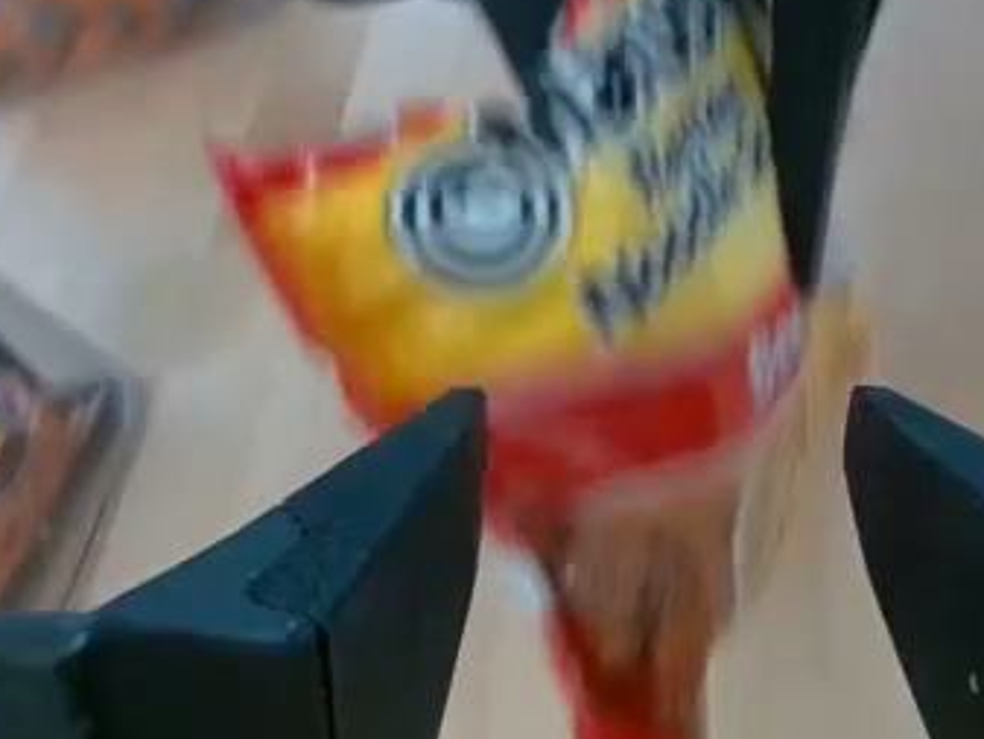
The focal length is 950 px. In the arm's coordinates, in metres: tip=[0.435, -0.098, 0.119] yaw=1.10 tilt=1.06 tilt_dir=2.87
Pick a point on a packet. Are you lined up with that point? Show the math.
Packet: at (567, 223)
Going straight down, the gripper lands at: (728, 531)
Gap right in the picture ≈ -0.010 m
Gap up in the picture ≈ 0.029 m
Picture right, in the arm's axes = (cos(yaw), sin(yaw)) = (cos(1.10), sin(1.10)) = (0.454, 0.891)
Picture up, in the arm's axes = (-sin(yaw), cos(yaw)) = (-0.891, 0.454)
Move = gap right × picture right + gap up × picture up = -0.010 × (0.454, 0.891) + 0.029 × (-0.891, 0.454) = (-0.030, 0.004) m
New position = tip + move = (0.435, -0.098) + (-0.030, 0.004) = (0.405, -0.094) m
Length of the move = √((-0.030)² + 0.004²) = 0.030 m
Lined up (within 0.02 m)? 0.030 ≥ 0.02, so no
